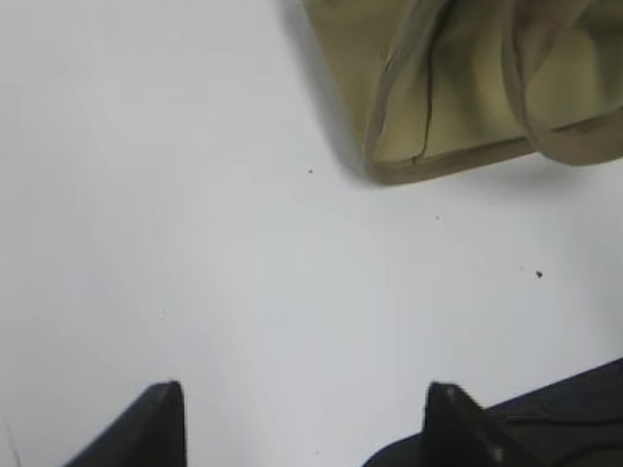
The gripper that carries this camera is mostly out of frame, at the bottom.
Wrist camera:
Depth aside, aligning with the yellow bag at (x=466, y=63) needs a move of 8.9 cm to the right and 4.4 cm up.
